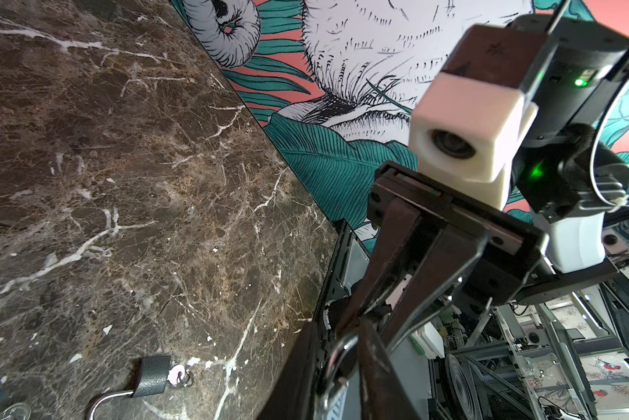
Estimate how far the keyed padlock at (156,374) sits to the left or right of the gripper tips. Use cm. left by 18.6
How far must the jaws travel forward to reach the level of the keyed padlock at (156,374), in cm? Number only. 9.4
Vertical misalignment, gripper frame, to the keyed padlock at (156,374): how much and which way, in cm? down by 19.2
